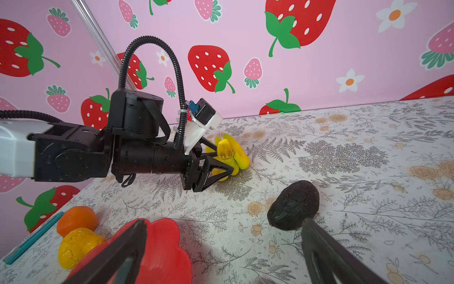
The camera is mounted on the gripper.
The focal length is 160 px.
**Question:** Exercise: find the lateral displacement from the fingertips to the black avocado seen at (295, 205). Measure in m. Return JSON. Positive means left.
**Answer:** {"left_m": -0.106}

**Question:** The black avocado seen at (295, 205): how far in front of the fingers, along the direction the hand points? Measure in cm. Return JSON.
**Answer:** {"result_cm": 11.1}

